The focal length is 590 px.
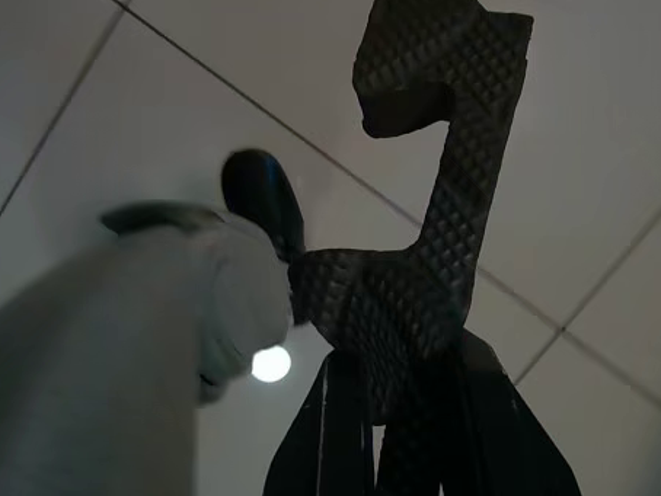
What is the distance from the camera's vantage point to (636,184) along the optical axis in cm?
63.2

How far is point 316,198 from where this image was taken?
637mm

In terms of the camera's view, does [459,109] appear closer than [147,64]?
Yes

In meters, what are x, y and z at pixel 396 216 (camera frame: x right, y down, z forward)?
(0.073, -0.034, 0.637)

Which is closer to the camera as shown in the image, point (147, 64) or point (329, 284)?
point (329, 284)

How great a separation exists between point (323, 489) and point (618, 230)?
654 millimetres

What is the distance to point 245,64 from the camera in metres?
0.602

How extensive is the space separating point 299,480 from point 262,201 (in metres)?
0.540

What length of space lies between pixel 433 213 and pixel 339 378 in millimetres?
33

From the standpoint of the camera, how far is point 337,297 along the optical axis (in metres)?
0.099

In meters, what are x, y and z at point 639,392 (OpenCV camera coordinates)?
(0.364, 0.169, 0.671)

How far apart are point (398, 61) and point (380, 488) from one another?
2.95 inches

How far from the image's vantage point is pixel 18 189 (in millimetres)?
641

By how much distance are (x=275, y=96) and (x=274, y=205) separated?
11.1cm

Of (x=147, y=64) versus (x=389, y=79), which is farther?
(x=147, y=64)

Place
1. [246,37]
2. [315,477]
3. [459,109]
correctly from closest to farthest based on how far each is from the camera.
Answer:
[315,477] → [459,109] → [246,37]

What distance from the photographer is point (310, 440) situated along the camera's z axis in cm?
8.0

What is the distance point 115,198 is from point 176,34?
18.1 centimetres

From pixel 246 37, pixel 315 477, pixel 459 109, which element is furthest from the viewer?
pixel 246 37

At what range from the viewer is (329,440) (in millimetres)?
78

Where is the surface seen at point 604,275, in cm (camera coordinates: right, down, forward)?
(30.9, 3.1, 64.9)

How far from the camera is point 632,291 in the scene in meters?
0.651

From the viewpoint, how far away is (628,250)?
25.33 inches
